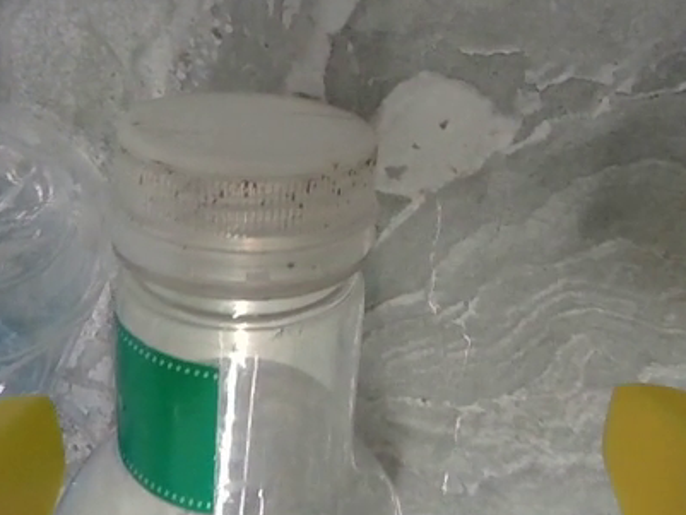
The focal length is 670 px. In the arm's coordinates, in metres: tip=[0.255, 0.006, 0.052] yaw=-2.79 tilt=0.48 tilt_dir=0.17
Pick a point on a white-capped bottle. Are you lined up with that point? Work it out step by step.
White-capped bottle: pixel (242, 202)
Going straight down, the gripper lands at: (426, 287)
Gap right in the picture: about -0.012 m
Gap up in the picture: about 0.031 m
Picture right, in the arm's axes = (cos(yaw), sin(yaw)) = (cos(-2.79), sin(-2.79)) = (-0.939, -0.344)
Picture up, in the arm's axes = (-sin(yaw), cos(yaw)) = (0.344, -0.939)
Move = gap right * picture right + gap up * picture up = -0.012 * (-0.939, -0.344) + 0.031 * (0.344, -0.939) = (0.022, -0.025) m
New position = tip + move = (0.255, 0.006) + (0.022, -0.025) = (0.277, -0.019) m
Distance to move = sqrt(0.022^2 + (-0.025)^2) = 0.033 m
Lined up (within 0.02 m)? 0.033 >= 0.02, so no
